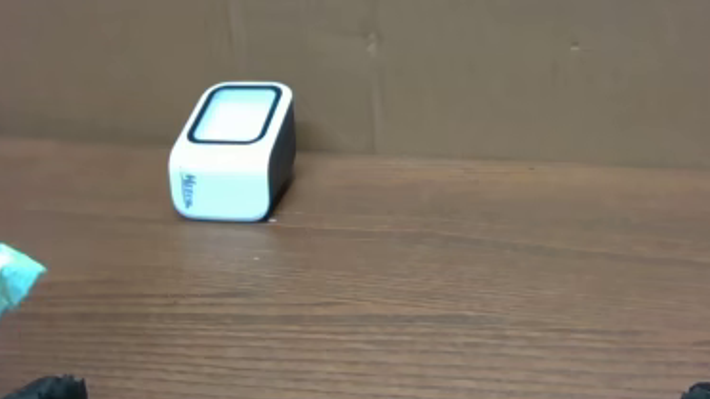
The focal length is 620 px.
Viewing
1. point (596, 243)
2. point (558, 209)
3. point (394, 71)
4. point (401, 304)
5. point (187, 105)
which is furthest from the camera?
point (187, 105)

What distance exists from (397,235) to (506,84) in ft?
0.641

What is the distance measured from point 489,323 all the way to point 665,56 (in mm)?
312

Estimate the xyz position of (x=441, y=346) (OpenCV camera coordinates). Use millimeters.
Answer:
(53, 89, 378)

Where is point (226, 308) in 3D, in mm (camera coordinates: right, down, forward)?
(-87, 74, 429)

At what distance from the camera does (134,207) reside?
0.576m

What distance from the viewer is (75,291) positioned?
460 mm

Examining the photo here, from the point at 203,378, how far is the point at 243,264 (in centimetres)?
12.3

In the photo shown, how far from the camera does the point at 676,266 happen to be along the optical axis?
433 millimetres

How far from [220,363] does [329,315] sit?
0.246ft

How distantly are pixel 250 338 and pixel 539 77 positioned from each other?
35.8cm

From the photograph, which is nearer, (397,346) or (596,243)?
(397,346)

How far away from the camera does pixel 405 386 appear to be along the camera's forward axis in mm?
349

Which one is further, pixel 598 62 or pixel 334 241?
pixel 598 62

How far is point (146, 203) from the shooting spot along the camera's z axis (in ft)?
1.910

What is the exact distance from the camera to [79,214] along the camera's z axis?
571 millimetres

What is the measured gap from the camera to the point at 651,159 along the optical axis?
57.5 centimetres

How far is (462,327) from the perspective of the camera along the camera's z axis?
15.38 inches

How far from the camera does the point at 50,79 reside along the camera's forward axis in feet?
2.400

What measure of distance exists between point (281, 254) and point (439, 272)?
12.4 cm

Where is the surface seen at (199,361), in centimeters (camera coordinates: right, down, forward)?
(-9.3, 9.8, 38.1)

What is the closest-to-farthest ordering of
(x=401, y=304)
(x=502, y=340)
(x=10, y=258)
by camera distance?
(x=10, y=258) < (x=502, y=340) < (x=401, y=304)

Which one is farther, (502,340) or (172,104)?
(172,104)
